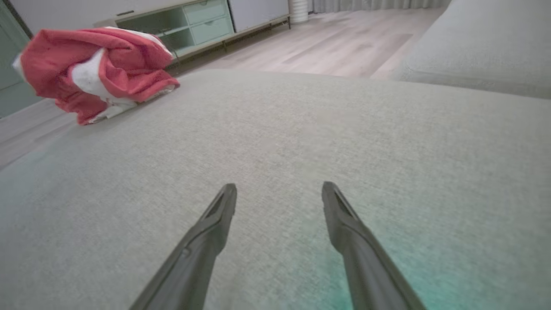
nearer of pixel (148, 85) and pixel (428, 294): Pixel (428, 294)
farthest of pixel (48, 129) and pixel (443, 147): Pixel (48, 129)
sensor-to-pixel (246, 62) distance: 182 cm
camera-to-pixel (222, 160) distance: 18 cm
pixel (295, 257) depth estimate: 11 cm
